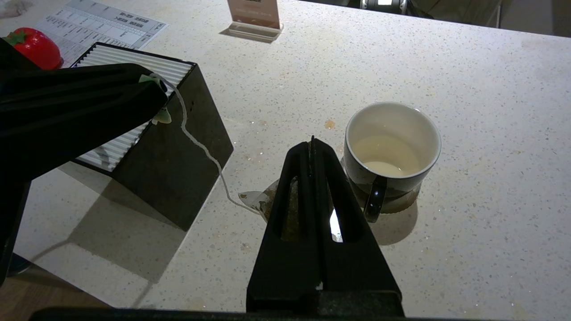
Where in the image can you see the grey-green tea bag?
(262, 200)

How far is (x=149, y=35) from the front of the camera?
0.570 m

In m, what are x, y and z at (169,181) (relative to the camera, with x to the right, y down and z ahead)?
(-0.123, 0.019, 0.298)

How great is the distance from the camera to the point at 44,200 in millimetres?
387

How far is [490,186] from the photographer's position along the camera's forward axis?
0.339 meters

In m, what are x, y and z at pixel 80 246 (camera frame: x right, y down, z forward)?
(-0.254, 0.102, 0.348)

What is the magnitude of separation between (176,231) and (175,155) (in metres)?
0.109

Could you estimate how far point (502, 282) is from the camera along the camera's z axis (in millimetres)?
286

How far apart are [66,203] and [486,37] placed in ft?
2.257

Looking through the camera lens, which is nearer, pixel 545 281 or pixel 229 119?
pixel 545 281

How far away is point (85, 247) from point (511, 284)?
475 millimetres

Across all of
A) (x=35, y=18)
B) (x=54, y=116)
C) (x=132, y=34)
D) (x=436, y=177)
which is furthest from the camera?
(x=35, y=18)

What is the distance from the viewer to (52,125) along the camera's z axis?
93 mm

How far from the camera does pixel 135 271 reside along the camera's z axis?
1.074ft

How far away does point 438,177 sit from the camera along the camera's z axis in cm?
35.3

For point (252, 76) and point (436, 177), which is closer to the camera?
point (436, 177)

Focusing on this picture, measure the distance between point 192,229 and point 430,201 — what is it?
0.944 feet

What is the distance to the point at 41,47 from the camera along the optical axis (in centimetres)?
52.0
